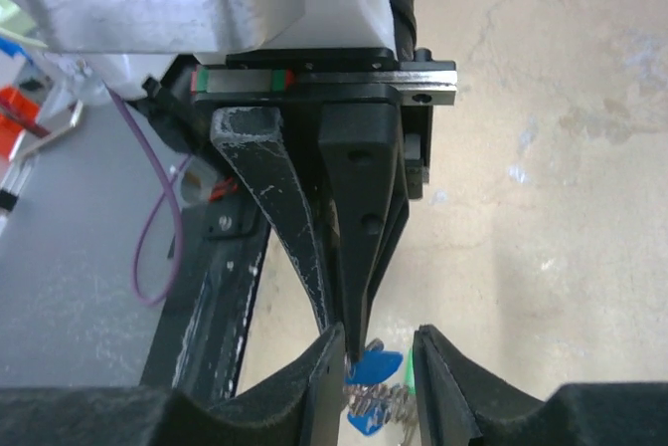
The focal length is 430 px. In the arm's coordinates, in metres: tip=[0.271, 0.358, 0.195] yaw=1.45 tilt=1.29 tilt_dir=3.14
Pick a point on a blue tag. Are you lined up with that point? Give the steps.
Blue tag: at (378, 365)
Where the gripper would land if lowered straight down: (478, 389)
Gap right in the picture: about -0.025 m
Gap up in the picture: about -0.003 m
Picture right, in the arm's axes = (cos(yaw), sin(yaw)) = (cos(1.45), sin(1.45)) = (0.121, 0.993)
Picture up, in the arm's axes = (-sin(yaw), cos(yaw)) = (-0.993, 0.121)
Move = gap right * picture right + gap up * picture up = -0.025 * (0.121, 0.993) + (-0.003) * (-0.993, 0.121) = (0.000, -0.025) m
New position = tip + move = (0.271, 0.358) + (0.000, -0.025) = (0.271, 0.333) m
Length of the move = sqrt(0.000^2 + (-0.025)^2) = 0.025 m
Lined up (within 0.02 m)? 0.025 >= 0.02, so no
